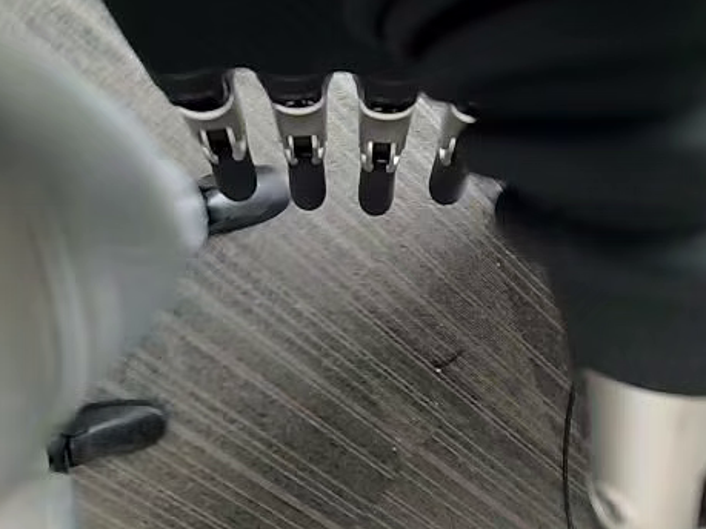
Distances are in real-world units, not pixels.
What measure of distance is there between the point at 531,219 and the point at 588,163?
1.4 centimetres

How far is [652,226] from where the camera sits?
60 millimetres

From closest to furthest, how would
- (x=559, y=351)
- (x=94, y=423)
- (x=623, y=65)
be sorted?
(x=623, y=65) < (x=94, y=423) < (x=559, y=351)

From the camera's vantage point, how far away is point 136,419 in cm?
60.5

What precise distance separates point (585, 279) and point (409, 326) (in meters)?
0.619

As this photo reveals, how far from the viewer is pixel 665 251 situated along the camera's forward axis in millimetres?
61

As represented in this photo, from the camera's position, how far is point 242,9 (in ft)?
0.247

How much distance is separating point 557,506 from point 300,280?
0.583m

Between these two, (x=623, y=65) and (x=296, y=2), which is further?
(x=296, y=2)

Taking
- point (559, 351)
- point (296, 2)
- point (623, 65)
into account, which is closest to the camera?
point (623, 65)

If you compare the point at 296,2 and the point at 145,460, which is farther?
the point at 145,460

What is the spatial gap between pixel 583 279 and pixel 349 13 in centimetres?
5.1

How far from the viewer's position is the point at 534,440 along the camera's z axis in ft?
2.463

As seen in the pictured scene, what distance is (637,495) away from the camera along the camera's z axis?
8.7 centimetres

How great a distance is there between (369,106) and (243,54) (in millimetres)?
60

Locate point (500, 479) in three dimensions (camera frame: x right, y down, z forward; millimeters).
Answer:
(237, 345, 749)

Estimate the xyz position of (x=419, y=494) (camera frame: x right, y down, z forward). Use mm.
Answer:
(102, 354, 723)

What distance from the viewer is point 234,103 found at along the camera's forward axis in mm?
138

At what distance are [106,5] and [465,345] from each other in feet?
2.212

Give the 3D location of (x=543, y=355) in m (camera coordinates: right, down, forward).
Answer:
(0.298, 0.143, 0.731)

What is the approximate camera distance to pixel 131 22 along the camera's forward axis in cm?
8.2

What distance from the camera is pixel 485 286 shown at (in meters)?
0.694

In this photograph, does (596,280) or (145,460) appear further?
(145,460)
